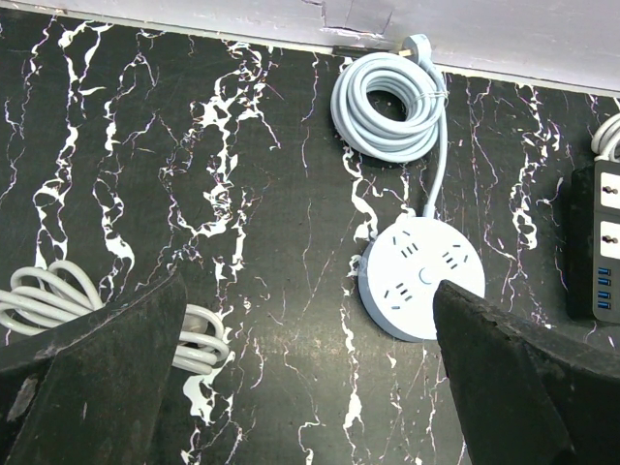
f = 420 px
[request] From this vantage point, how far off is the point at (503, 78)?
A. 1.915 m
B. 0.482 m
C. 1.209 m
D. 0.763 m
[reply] B
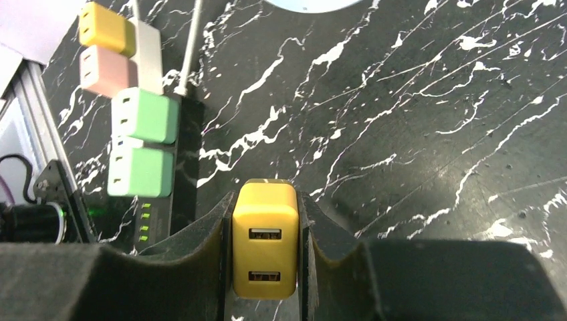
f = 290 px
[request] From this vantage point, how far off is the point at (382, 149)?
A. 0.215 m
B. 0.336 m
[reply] A
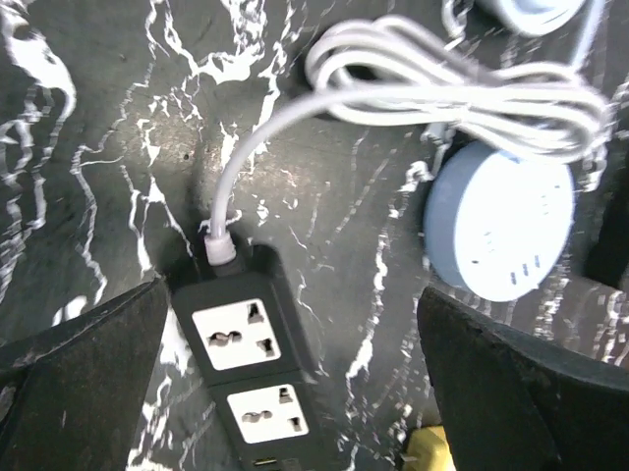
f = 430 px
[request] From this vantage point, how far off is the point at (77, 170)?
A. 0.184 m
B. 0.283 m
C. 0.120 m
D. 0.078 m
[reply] A
